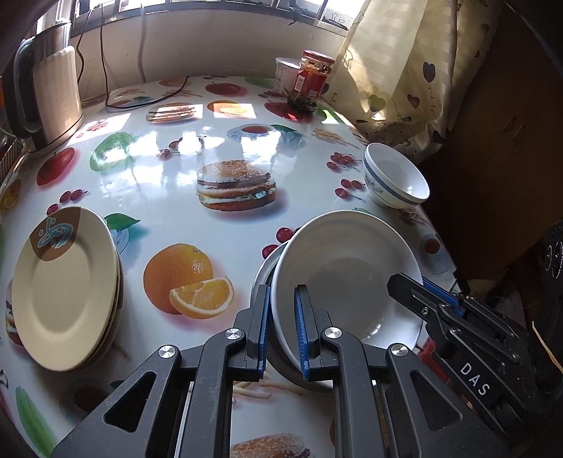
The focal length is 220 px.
Depth-wise, the point at (438, 133) exceeds the point at (402, 188) by 16.2 centimeters.
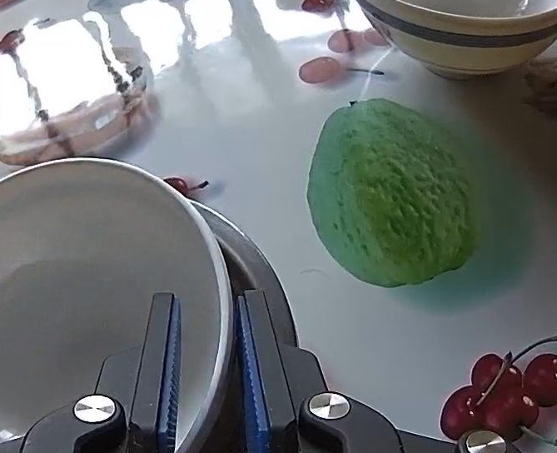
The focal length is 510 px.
Depth-wise, the point at (502, 191) exceeds the point at (490, 411) by 4.0 centimeters.
